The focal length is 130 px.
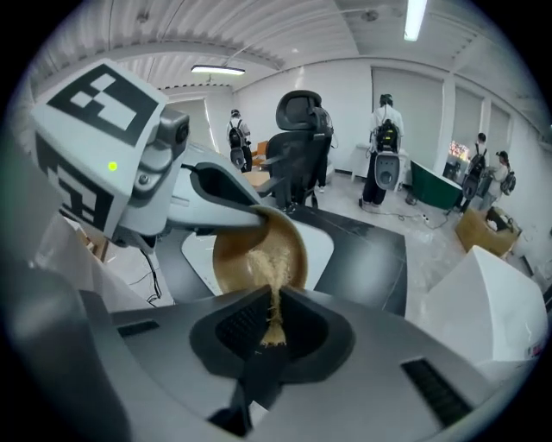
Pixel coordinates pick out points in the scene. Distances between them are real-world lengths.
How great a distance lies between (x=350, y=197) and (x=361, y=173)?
3.201 feet

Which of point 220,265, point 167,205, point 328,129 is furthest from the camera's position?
point 328,129

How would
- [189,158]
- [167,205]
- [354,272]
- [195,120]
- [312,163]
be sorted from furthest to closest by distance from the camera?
[195,120] → [312,163] → [354,272] → [189,158] → [167,205]

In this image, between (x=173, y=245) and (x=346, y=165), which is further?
(x=346, y=165)

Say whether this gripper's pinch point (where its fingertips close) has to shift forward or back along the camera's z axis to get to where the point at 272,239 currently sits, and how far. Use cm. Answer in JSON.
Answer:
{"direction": "forward", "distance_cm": 4.2}

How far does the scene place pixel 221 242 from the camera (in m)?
0.15

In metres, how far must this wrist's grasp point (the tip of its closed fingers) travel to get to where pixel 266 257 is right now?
0.03

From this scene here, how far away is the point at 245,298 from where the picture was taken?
0.257 feet

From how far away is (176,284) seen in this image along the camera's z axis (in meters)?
0.26

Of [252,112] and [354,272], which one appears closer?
[354,272]

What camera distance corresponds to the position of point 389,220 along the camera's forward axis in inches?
56.96

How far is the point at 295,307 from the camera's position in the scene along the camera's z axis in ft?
0.27

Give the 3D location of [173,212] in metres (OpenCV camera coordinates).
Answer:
(-0.072, -0.006, 0.076)

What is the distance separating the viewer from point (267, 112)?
9.604 feet

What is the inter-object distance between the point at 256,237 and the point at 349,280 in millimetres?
216

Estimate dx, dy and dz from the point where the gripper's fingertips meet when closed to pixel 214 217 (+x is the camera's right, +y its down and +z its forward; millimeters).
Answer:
(-44, -56, -7)

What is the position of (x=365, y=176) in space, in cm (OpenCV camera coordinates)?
(189.4, -98.4, 241.5)

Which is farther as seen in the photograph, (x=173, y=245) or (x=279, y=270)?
(x=173, y=245)

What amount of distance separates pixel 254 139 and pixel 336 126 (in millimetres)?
2417

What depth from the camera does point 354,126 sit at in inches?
86.29

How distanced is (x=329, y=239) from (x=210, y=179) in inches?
12.21

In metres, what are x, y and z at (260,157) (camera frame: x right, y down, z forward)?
(-0.486, -1.786, 3.363)

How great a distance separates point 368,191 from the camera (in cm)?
166.9

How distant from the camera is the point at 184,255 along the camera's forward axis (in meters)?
0.34

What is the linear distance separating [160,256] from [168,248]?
1.59 inches

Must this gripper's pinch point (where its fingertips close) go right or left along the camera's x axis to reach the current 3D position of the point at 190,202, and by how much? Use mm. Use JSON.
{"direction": "left", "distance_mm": 59}

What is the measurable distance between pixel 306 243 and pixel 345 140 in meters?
3.19
